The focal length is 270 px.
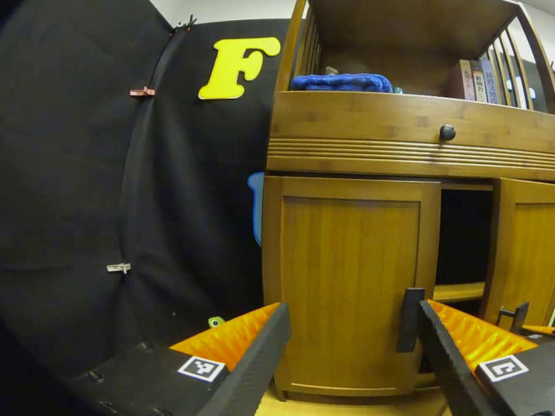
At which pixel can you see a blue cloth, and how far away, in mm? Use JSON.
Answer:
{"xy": [342, 83], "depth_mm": 432}

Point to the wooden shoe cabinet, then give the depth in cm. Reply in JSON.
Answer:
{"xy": [418, 150], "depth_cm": 35.2}

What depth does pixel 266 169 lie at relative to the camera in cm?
42.5

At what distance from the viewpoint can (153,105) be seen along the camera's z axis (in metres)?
0.898

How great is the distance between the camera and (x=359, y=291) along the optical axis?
402 millimetres

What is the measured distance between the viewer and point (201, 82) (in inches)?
35.16

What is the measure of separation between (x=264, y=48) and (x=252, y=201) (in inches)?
26.08

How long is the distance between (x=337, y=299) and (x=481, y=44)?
3.107 ft

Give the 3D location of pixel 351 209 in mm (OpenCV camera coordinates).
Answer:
(110, 4, 393)

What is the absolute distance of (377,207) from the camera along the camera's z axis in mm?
381

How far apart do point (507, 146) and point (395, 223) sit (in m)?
0.243

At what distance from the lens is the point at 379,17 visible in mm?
549

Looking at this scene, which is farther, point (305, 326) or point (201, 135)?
point (201, 135)

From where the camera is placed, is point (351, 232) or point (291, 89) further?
point (291, 89)

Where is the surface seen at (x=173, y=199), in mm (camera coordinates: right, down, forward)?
(-382, -24, 929)

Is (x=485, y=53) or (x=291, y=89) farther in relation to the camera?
(x=485, y=53)

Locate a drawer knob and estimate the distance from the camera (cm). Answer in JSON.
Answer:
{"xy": [447, 132], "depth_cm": 32.4}

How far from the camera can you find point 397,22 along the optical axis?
54.9cm

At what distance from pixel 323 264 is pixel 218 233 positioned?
578 millimetres

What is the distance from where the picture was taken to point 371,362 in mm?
407
